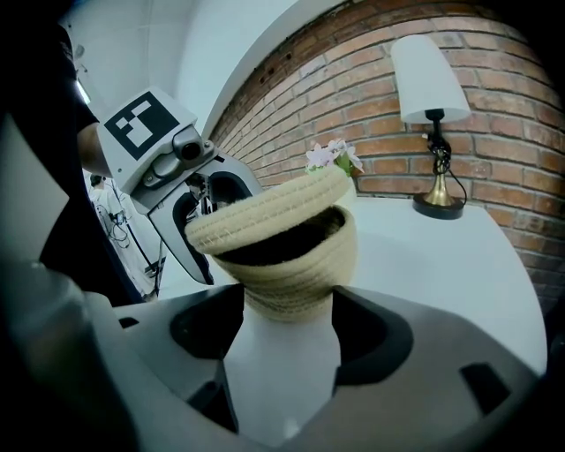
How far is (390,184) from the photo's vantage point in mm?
345

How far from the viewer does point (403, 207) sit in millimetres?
281

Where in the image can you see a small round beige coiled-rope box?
(295, 265)

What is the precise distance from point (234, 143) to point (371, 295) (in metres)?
1.151

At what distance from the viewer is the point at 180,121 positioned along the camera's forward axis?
0.086m

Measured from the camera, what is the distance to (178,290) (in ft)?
0.654

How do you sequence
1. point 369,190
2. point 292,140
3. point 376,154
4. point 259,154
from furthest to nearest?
point 259,154, point 292,140, point 369,190, point 376,154

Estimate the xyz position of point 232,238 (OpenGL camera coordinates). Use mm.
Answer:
(-26, -7, -63)

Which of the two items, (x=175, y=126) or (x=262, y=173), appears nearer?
(x=175, y=126)

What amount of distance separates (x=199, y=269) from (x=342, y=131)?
526 millimetres

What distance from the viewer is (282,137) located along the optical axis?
0.570m

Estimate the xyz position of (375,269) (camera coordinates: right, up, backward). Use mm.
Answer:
(123, -62, -155)

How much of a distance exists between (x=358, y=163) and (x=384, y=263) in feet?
1.049

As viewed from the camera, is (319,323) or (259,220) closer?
(259,220)

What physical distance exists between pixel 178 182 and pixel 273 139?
2.121 feet

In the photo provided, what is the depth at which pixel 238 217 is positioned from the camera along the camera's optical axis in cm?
6.3

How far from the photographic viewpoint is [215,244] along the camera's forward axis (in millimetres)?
64

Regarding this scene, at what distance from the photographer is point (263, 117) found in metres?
0.593
